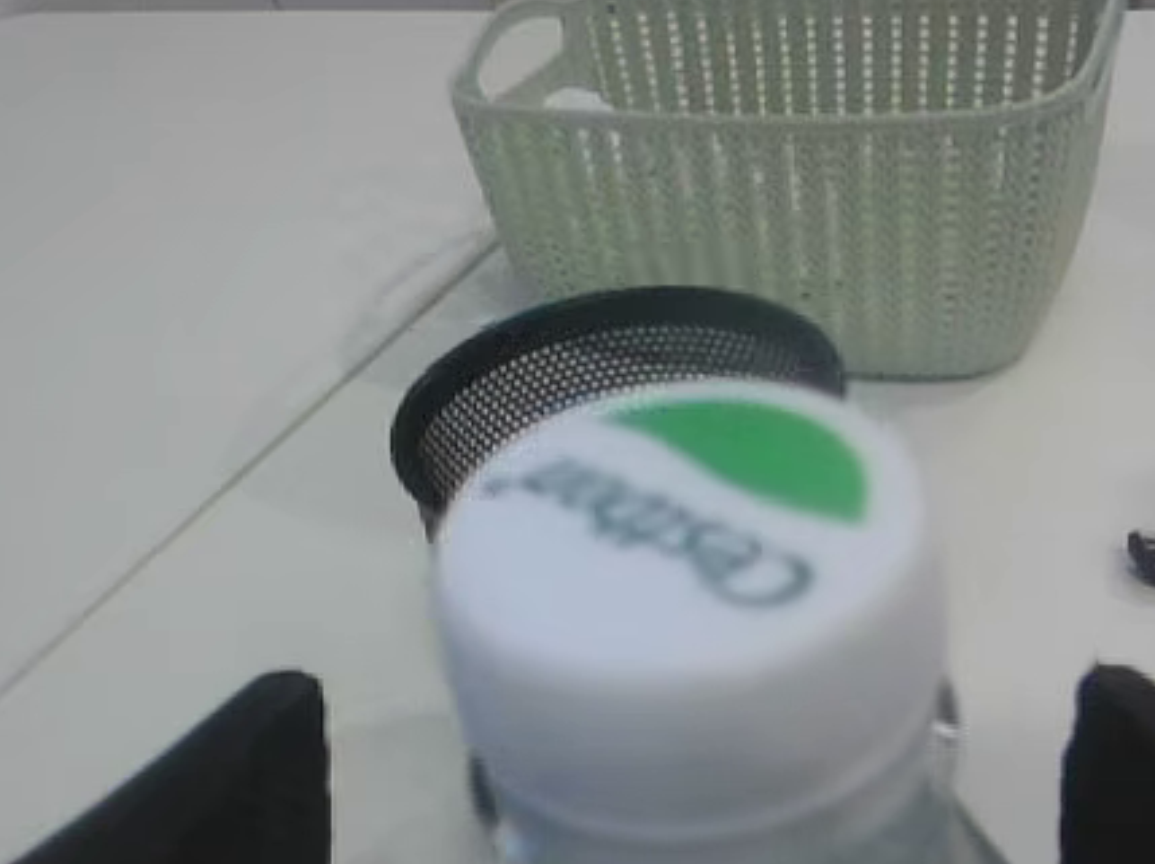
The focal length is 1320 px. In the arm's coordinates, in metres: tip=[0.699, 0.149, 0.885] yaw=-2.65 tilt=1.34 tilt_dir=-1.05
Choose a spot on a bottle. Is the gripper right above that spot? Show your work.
Bottle: at (760, 585)
Where the gripper would land: below the picture
Error right in the picture ≈ 0.009 m
Error up in the picture ≈ -0.026 m (measured in the arm's xy plane; from this camera angle, the point appears above the landing spot)
Picture right, in the arm's axes = (cos(yaw), sin(yaw)) = (cos(-2.65), sin(-2.65)) = (-0.882, -0.472)
Picture up, in the arm's axes = (-sin(yaw), cos(yaw)) = (0.472, -0.882)
Move = error right × picture right + error up × picture up = 0.009 × (-0.882, -0.472) + (-0.026) × (0.472, -0.882) = (-0.020, 0.019) m
Target = tip + move = (0.699, 0.149) + (-0.020, 0.019) = (0.679, 0.168) m
Distance to move = √((-0.020)² + 0.019²) = 0.028 m
Lined up (within 0.02 m)? 0.028 ≥ 0.02, so no
